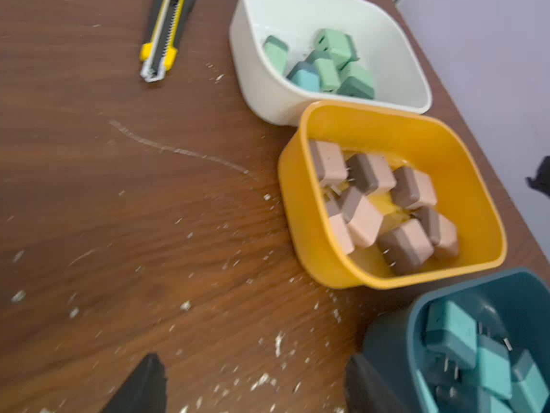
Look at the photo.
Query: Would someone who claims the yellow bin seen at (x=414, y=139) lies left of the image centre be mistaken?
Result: yes
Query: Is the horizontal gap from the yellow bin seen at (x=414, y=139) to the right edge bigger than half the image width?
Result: no
